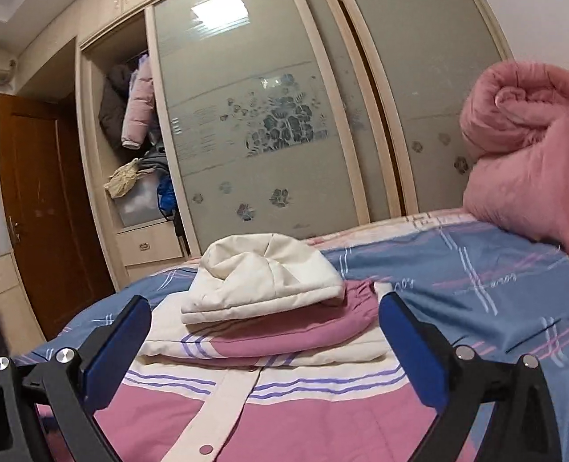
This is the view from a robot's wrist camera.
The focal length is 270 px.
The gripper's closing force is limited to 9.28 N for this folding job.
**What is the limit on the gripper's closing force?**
The closing force is limited to 9.28 N.

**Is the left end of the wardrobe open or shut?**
Open

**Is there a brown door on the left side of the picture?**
Yes, there is a brown door on the left.

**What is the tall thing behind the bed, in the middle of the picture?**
It is a wardrobe with floral-patterned sliding doors.

**the blue plaid bed @ 494,284 vs the pink-and-cream padded jacket @ 293,431, which is further away
Answer in JSON.**
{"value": "blue plaid bed"}

